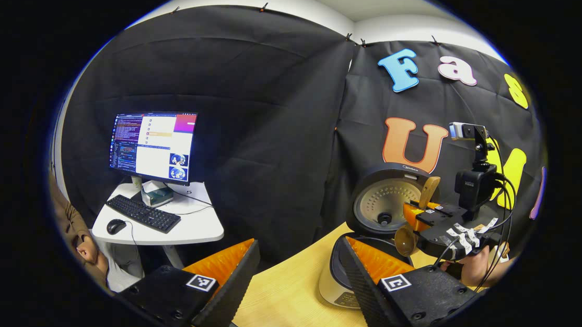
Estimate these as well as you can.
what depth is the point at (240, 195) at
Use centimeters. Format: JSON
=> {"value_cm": 82.4}
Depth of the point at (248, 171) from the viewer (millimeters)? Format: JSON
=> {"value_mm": 817}
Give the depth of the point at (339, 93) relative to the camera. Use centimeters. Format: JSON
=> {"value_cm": 89.8}
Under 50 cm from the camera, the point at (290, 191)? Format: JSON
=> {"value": false}
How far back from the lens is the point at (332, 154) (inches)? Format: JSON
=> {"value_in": 36.4}
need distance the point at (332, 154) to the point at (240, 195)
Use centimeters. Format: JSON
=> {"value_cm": 56.7}
